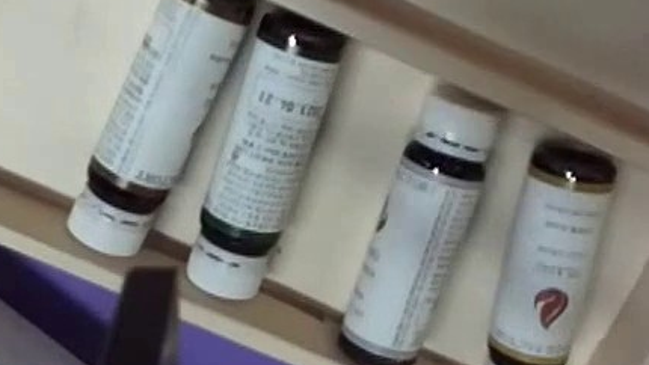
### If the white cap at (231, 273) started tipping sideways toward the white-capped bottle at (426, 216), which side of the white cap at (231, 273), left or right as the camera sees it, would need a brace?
right

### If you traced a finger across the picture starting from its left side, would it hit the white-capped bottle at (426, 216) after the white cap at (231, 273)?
yes

